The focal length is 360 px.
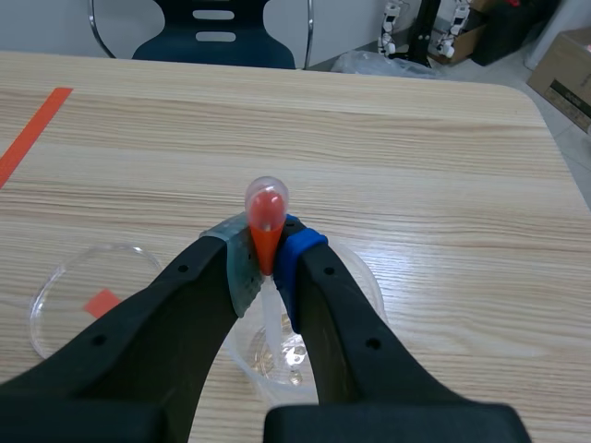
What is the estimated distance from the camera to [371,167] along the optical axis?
34.9cm

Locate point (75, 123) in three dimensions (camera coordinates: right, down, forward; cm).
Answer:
(-23.2, -9.9, 36.6)

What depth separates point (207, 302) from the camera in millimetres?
91

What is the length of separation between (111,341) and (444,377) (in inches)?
9.22

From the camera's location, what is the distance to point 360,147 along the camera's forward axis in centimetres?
36.5

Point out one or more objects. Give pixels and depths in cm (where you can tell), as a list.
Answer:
- dropper (266, 222): 10.3 cm
- clear plastic beaker (295, 367)

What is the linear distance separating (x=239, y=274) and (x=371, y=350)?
0.178ft

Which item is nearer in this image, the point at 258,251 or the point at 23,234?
the point at 258,251

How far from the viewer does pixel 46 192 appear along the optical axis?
1.031 ft

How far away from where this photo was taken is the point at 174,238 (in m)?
0.293

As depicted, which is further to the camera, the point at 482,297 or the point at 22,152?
the point at 22,152

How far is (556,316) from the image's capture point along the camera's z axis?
0.269 m

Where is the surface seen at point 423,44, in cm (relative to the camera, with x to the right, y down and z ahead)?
(54.8, -78.6, 160.8)

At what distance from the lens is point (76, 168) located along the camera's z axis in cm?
33.2

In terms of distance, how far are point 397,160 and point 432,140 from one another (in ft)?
0.169

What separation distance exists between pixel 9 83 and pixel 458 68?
188.3cm

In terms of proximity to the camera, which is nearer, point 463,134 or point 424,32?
point 463,134

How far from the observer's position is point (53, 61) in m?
0.427
